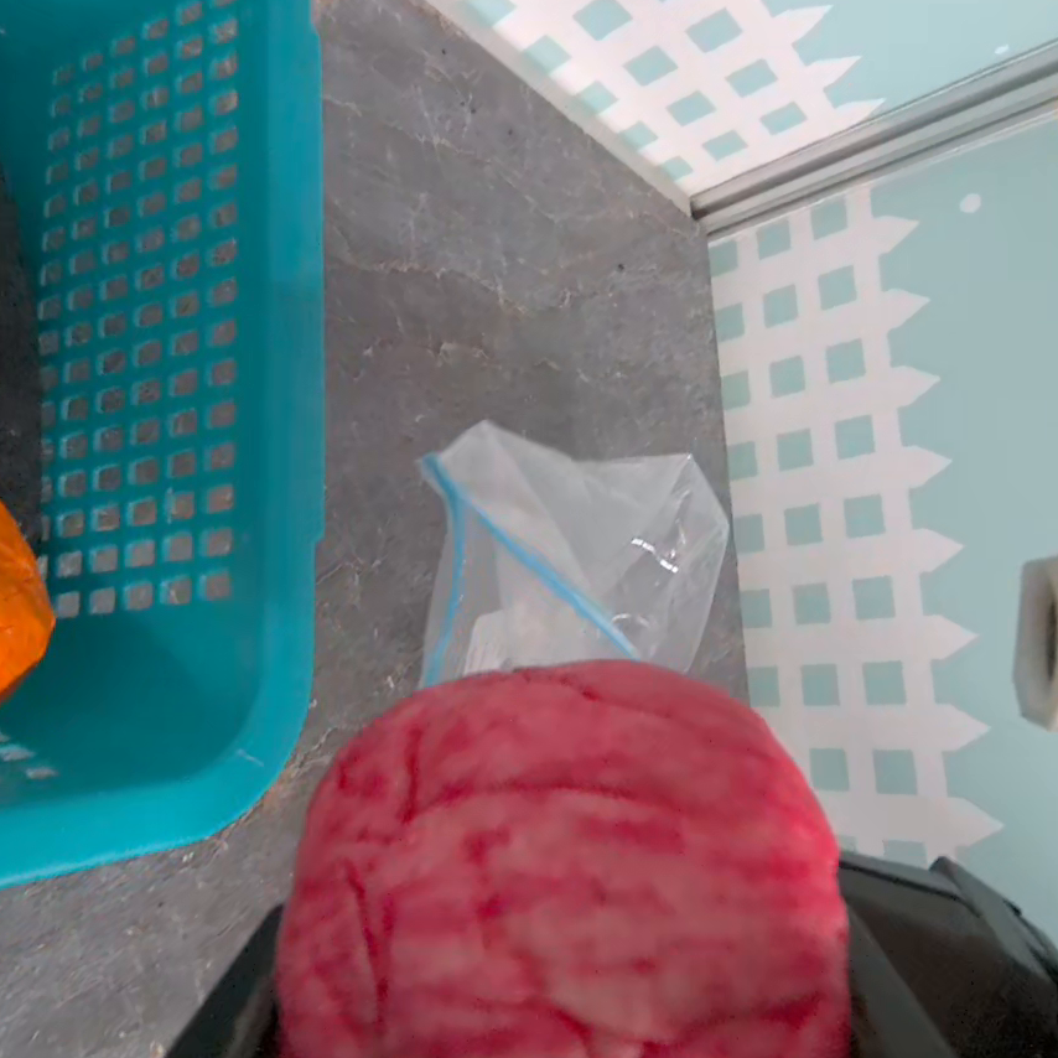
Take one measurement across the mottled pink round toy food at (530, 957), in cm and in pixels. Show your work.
Real span ≈ 5.0 cm
Edges: (279, 957), (846, 957)
Span in the image = 846 − 279 = 567 px
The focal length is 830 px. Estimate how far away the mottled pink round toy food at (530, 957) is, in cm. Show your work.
Depth = focal length × real span / span in the image = 830 × 5.0 / 567 = 7.3 cm
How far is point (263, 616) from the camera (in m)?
0.20
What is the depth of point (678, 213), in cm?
68.0
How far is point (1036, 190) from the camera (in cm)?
61.1
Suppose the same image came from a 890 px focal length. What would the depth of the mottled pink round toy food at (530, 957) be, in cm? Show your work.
Depth = focal length × real span / span in the image = 890 × 5.0 / 567 = 7.8 cm
